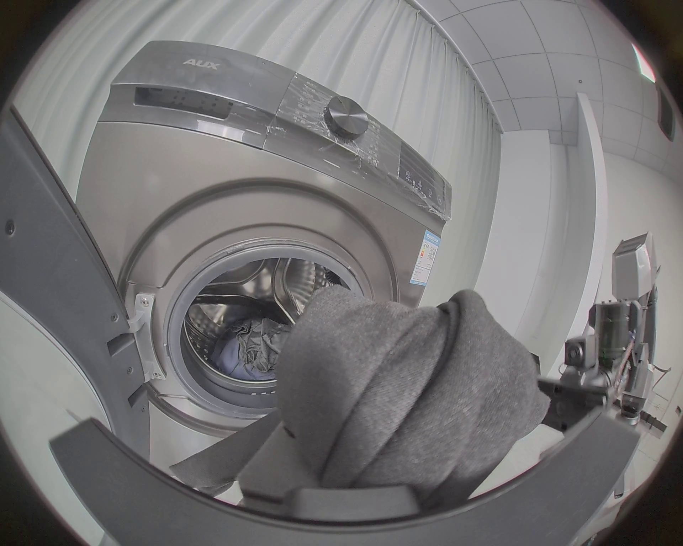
What is the direct line distance between the spot at <190, 276> and the spot at <248, 117> in millimeters? Answer: 182
distance from the spot at <223, 263> to the spot at <258, 231> in millimeters? Answer: 54
Tell me the distance from the viewpoint to the spot at <190, 276>. I need it in millimeters. Answer: 170
At what distance from the camera does the spot at <470, 161> appear in millimeters? Answer: 1328
Please estimate how far the spot at <470, 161> lies from the spot at <181, 308>. I need it in millimeters. Answer: 2103
Find the depth of the spot at <181, 308>. I need it in millimeters. Answer: 172
